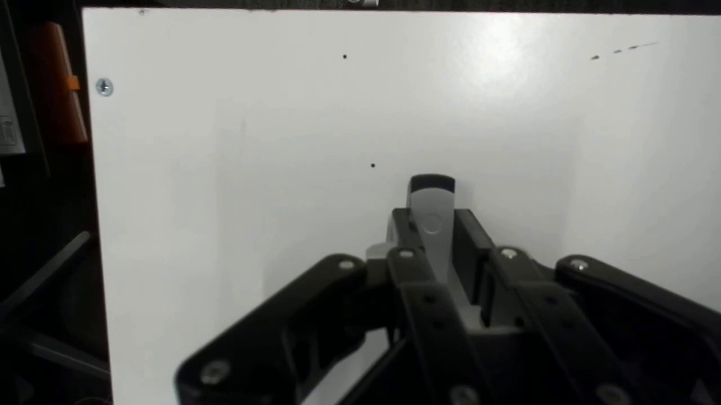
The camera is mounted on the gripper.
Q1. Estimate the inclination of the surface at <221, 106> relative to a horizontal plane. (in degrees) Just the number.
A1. 0

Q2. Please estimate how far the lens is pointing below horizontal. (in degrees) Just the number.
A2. 77

